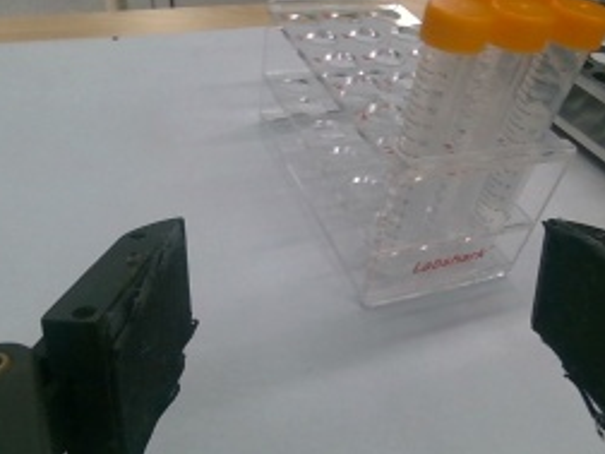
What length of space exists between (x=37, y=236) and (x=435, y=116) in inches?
7.03

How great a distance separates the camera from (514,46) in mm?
165

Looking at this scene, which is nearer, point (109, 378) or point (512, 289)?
point (109, 378)

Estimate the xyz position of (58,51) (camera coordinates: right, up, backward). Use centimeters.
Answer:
(-16.9, 12.2, -36.5)

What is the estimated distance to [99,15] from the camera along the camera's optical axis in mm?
464

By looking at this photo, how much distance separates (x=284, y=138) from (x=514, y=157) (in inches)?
6.06

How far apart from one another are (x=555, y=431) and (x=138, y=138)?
0.824 feet

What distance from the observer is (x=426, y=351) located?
20.9cm

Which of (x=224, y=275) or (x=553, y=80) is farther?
(x=224, y=275)

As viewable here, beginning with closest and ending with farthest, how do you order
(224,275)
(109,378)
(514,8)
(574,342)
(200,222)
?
(109,378) < (574,342) < (514,8) < (224,275) < (200,222)

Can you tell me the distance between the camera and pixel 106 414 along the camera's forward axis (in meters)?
0.068

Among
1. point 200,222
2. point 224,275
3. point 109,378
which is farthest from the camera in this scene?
point 200,222

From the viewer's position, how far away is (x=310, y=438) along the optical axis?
177 mm

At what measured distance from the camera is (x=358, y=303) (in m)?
0.225

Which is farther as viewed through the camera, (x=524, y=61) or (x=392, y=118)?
(x=392, y=118)

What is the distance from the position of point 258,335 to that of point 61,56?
266 mm

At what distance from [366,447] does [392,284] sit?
7.0 cm

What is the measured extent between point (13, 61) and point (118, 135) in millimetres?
116

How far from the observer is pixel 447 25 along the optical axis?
0.538ft

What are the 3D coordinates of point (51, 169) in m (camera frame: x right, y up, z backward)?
(-0.129, 0.030, -0.270)

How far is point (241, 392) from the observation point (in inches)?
7.38

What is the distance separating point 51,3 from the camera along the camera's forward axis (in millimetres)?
2150

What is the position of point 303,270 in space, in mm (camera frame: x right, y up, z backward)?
(1, -20, -236)
